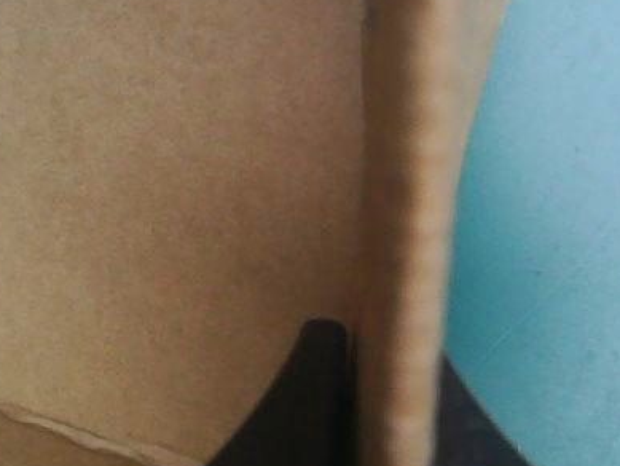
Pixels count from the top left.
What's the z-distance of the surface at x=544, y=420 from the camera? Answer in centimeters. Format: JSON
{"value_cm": 24.3}

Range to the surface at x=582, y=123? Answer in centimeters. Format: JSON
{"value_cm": 23.6}

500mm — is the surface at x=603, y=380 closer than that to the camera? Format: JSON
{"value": true}

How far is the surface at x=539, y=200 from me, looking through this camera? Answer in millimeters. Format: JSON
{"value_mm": 240}

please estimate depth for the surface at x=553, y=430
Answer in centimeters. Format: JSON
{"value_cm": 24.3}

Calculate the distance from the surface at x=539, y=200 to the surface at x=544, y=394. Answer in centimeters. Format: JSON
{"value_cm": 5.9}

